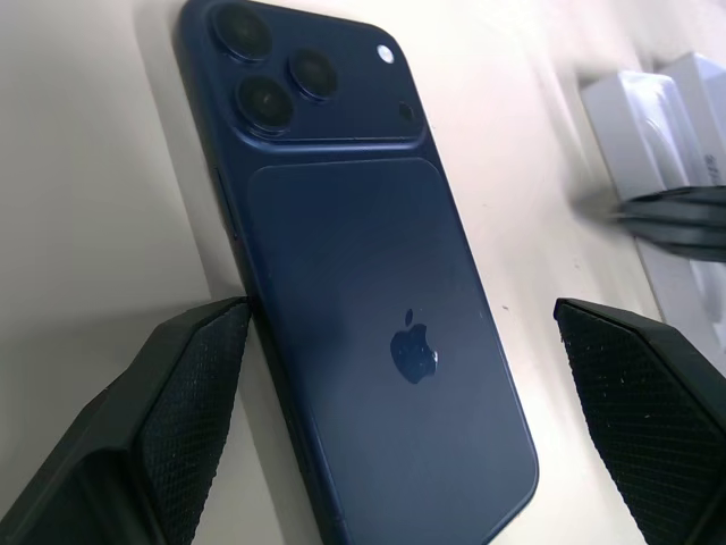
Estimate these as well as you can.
estimated depth of the surface at <78, 153> ... 9.4 cm.
Distance (the surface at <407, 194>, the surface at <301, 469>) ... 8.1 cm.
the surface at <407, 194> distance from viewpoint ... 13.5 cm.
the surface at <301, 469> z distance from camera ... 10.0 cm.
